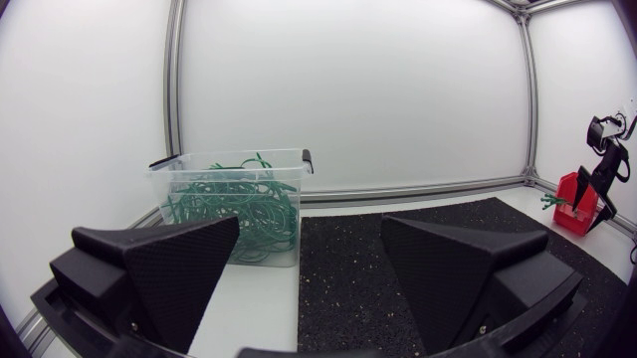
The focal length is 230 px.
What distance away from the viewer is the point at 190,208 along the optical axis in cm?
31.7

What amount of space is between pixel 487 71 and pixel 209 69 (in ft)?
3.024

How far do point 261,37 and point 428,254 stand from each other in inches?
25.10

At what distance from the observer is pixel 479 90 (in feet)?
1.923

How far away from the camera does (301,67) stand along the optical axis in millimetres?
570

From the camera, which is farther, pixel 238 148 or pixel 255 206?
pixel 238 148

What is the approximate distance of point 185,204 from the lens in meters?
0.315

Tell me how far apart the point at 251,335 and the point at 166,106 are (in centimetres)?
59.4

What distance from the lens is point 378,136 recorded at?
2.016ft

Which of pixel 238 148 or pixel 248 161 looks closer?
pixel 248 161

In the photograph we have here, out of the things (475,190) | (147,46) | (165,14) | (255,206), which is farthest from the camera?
(475,190)

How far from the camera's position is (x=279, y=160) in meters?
0.472

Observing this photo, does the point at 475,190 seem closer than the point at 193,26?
No

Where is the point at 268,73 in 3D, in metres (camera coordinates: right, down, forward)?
(-0.111, -0.241, 0.571)

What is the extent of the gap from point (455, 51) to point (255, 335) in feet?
2.822

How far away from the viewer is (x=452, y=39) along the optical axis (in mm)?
549

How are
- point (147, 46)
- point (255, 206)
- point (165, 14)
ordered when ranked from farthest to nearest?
point (165, 14), point (147, 46), point (255, 206)

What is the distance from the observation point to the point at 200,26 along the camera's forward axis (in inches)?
20.89

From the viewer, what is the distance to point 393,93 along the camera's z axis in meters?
0.589

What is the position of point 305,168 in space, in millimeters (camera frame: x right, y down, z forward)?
(-5, 9, 303)

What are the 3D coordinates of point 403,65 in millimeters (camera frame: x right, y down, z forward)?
(273, -281, 571)

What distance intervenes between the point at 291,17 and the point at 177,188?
0.524m

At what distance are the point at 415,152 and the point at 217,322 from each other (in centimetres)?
64.2
